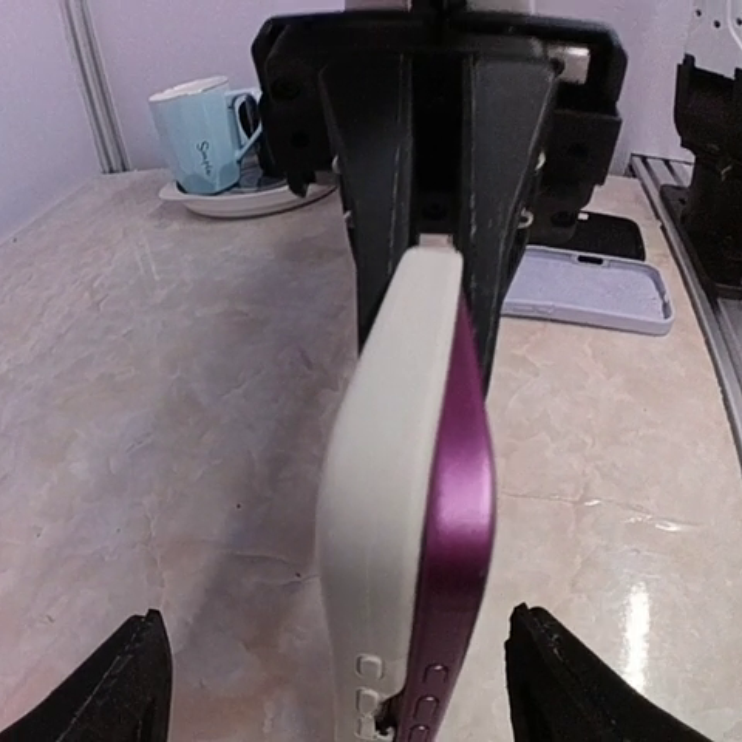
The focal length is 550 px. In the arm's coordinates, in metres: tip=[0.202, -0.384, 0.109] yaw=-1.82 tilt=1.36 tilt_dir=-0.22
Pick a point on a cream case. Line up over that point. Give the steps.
Cream case: at (377, 510)
Spot straight below the gripper: below the image
Gap right in the image ≈ 0.011 m
Gap up in the image ≈ -0.007 m (measured parallel to the ground, though from here the point appears above the landing spot)
Image right, in the arm's axes = (cos(yaw), sin(yaw)) = (cos(-1.82), sin(-1.82)) = (-0.247, -0.969)
Image up, in the arm's axes = (-sin(yaw), cos(yaw)) = (0.969, -0.247)
Move = gap right * image right + gap up * image up = 0.011 * (-0.247, -0.969) + (-0.007) * (0.969, -0.247) = (-0.009, -0.009) m
Target = tip + move = (0.202, -0.384) + (-0.009, -0.009) = (0.193, -0.393) m
Distance to move = sqrt((-0.009)^2 + (-0.009)^2) = 0.013 m
Already lined up (within 0.02 m)? 0.013 < 0.02, so yes
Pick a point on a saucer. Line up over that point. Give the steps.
Saucer: at (245, 198)
Spot straight below the gripper: below the image
Gap right in the image ≈ -0.082 m
Gap up in the image ≈ 0.429 m
Image right, in the arm's axes = (cos(yaw), sin(yaw)) = (cos(-1.82), sin(-1.82)) = (-0.247, -0.969)
Image up, in the arm's axes = (-sin(yaw), cos(yaw)) = (0.969, -0.247)
Move = gap right * image right + gap up * image up = -0.082 * (-0.247, -0.969) + 0.429 * (0.969, -0.247) = (0.436, -0.027) m
Target = tip + move = (0.202, -0.384) + (0.436, -0.027) = (0.638, -0.411) m
Distance to move = sqrt(0.436^2 + (-0.027)^2) = 0.437 m
Already lined up (within 0.02 m)? 0.437 >= 0.02, so no
